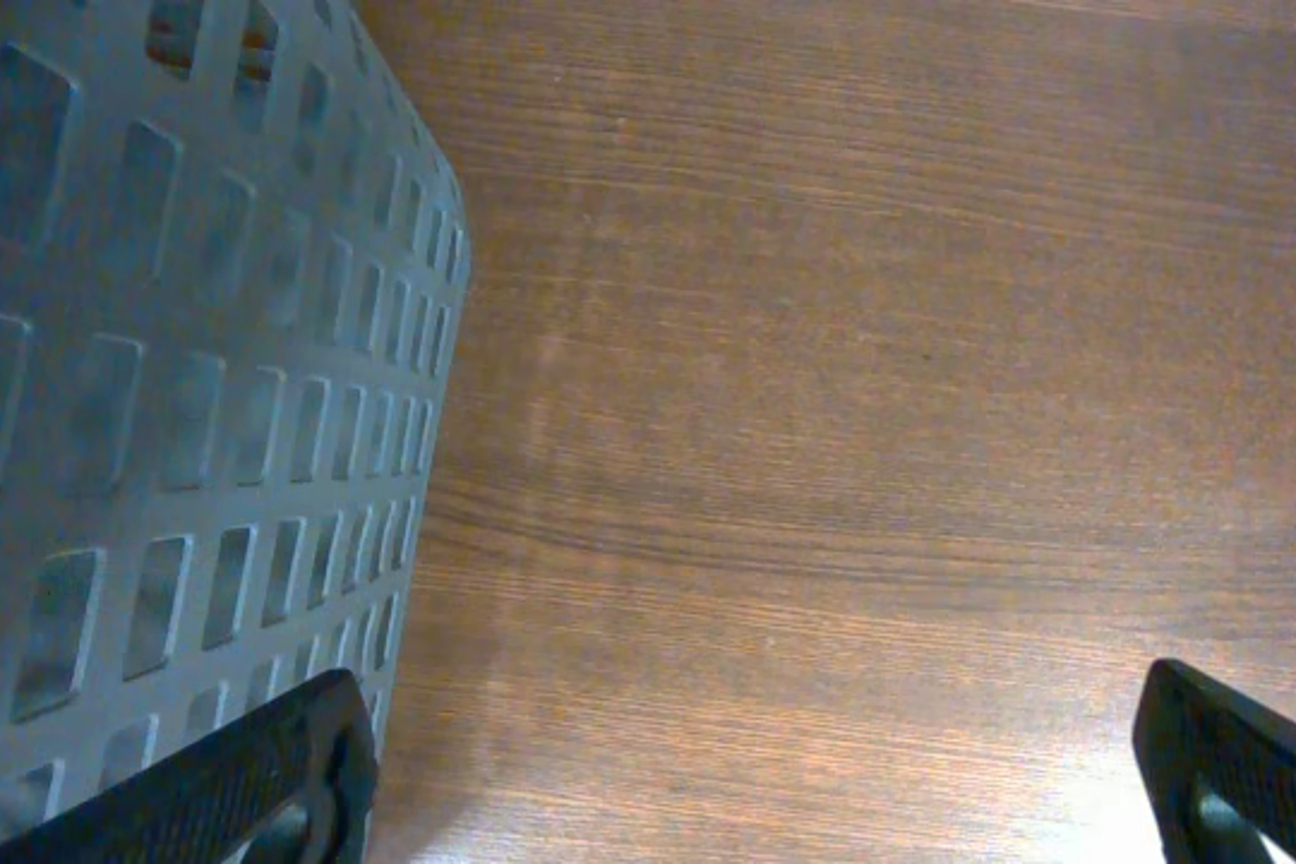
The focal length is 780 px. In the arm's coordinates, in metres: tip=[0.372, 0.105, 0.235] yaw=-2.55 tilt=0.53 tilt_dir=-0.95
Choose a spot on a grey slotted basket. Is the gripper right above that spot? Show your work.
Grey slotted basket: pixel (231, 255)
Where the gripper would land: (764, 552)
Offset right in the picture ≈ -0.124 m
Offset up in the picture ≈ 0.079 m
Picture right, in the arm's axes = (cos(yaw), sin(yaw)) = (cos(-2.55), sin(-2.55)) = (-0.830, -0.558)
Picture up, in the arm's axes = (-sin(yaw), cos(yaw)) = (0.558, -0.830)
Move = offset right * picture right + offset up * picture up = -0.124 * (-0.830, -0.558) + 0.079 * (0.558, -0.830) = (0.147, 0.004) m
New position = tip + move = (0.372, 0.105) + (0.147, 0.004) = (0.519, 0.109) m
Length of the move = sqrt(0.147^2 + 0.004^2) = 0.147 m
Lined up (within 0.02 m)? 0.147 >= 0.02, so no
